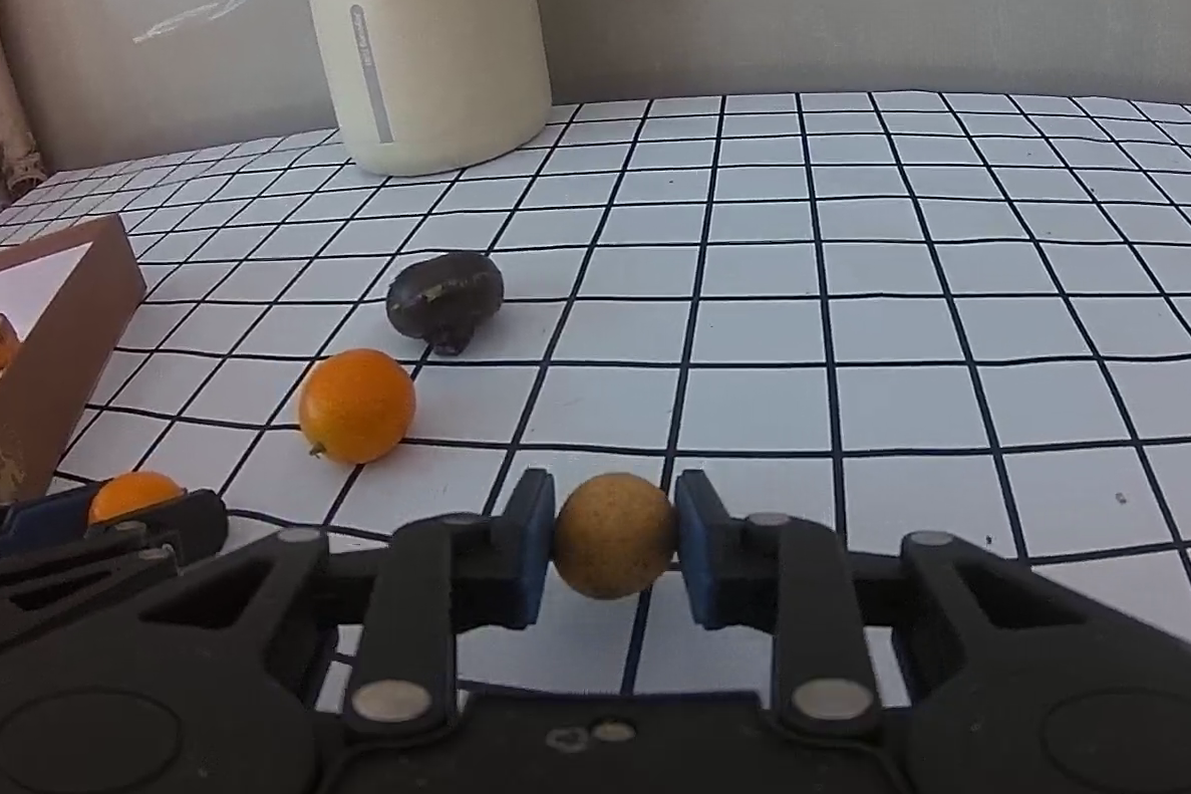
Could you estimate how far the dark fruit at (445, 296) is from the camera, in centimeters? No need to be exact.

about 24 cm

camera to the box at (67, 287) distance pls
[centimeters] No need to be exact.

about 25 cm

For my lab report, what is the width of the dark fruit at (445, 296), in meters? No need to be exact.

about 0.04 m

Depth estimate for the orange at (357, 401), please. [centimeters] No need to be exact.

about 20 cm

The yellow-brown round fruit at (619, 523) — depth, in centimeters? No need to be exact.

about 12 cm

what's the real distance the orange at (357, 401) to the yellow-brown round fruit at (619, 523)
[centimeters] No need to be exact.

about 11 cm

